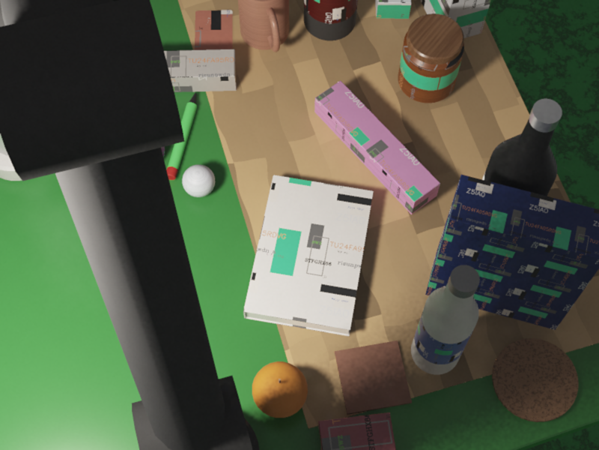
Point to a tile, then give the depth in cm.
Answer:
(372, 377), 118.0 cm

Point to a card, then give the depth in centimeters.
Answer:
(213,30), 140.7 centimeters

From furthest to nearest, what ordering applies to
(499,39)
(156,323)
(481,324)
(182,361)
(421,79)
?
(499,39) → (421,79) → (481,324) → (182,361) → (156,323)

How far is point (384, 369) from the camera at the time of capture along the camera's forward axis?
1.185 m

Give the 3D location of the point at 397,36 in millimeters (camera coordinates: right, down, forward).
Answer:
(141, -271, 1406)

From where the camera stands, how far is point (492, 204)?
104.5cm

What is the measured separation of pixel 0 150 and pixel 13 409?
1.106ft

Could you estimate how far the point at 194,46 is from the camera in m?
1.396

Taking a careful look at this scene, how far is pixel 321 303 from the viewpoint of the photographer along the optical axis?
1.201 m

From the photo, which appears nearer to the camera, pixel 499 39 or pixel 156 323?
pixel 156 323

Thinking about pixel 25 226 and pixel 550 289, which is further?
pixel 25 226

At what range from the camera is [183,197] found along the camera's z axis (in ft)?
4.237

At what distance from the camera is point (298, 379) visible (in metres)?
1.128

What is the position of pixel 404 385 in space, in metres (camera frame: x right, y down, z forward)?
(0.127, 0.193, 1.177)

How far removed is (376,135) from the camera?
4.233 ft

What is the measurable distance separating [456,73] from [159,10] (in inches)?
17.48

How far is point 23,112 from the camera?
1.926 feet

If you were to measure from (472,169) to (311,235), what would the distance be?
244 millimetres

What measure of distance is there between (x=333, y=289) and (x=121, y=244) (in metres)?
0.535
